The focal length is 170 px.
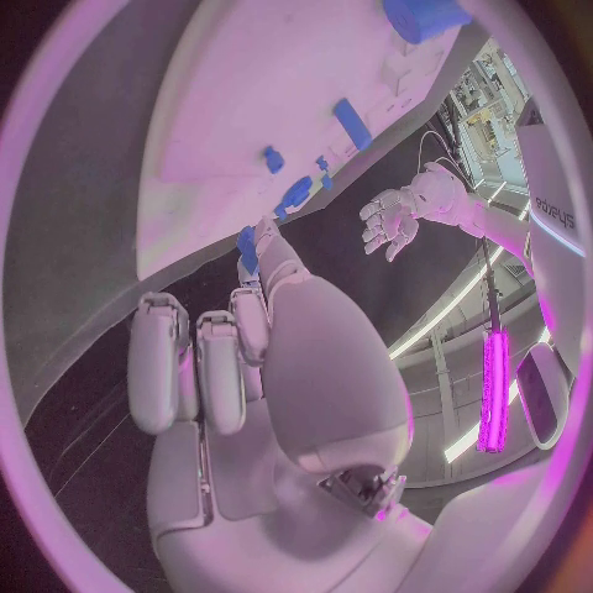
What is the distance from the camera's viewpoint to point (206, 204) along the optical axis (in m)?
0.132

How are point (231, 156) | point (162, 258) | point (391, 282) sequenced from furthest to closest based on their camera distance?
point (391, 282) > point (162, 258) > point (231, 156)

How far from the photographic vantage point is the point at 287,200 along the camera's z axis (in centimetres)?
25.8

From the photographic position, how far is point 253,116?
0.225ft

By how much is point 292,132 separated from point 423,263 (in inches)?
55.51

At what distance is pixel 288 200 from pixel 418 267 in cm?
128.7

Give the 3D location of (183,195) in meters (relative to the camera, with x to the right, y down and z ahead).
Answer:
(-0.079, -0.059, 0.099)

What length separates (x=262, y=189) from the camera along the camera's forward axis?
191 millimetres

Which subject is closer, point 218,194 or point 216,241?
point 218,194

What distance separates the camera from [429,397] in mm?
1874

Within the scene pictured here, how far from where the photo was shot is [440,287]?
1.066 meters

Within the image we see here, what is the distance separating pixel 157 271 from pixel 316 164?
0.253 metres

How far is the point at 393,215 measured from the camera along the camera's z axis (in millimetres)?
305

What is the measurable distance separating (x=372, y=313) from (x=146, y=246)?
4.481 feet

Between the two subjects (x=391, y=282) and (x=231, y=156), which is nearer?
(x=231, y=156)

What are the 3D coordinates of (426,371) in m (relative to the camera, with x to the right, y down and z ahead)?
(2.158, 0.956, 2.017)

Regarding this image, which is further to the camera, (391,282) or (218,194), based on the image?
(391,282)

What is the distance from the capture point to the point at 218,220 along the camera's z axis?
0.175m

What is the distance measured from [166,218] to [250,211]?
0.136 m

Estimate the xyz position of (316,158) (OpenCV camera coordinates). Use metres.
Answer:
(0.038, -0.162, 0.211)

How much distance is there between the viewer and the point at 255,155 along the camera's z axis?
0.102 m

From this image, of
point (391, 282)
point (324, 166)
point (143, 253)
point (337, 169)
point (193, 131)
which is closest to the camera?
point (193, 131)

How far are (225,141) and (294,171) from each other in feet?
0.493
